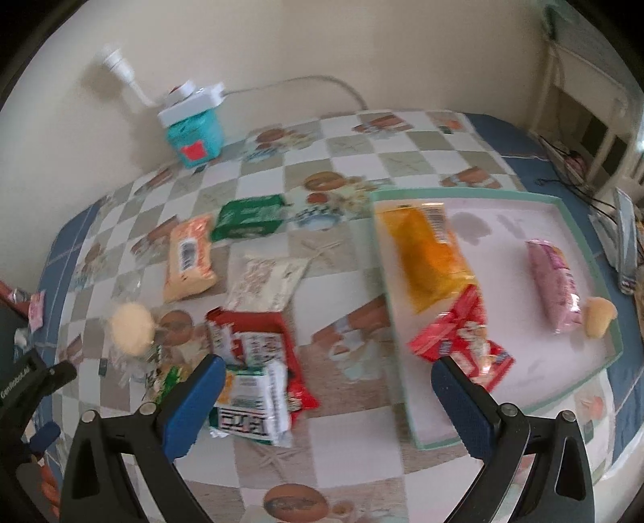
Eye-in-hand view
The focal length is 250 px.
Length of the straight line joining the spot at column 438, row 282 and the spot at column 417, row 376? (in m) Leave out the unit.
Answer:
0.076
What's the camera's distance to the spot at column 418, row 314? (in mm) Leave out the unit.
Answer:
198
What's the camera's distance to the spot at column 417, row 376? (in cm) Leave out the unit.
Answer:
17.7
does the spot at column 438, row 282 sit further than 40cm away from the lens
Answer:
no
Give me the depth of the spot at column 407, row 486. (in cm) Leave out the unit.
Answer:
13.7
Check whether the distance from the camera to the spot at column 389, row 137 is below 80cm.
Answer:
yes
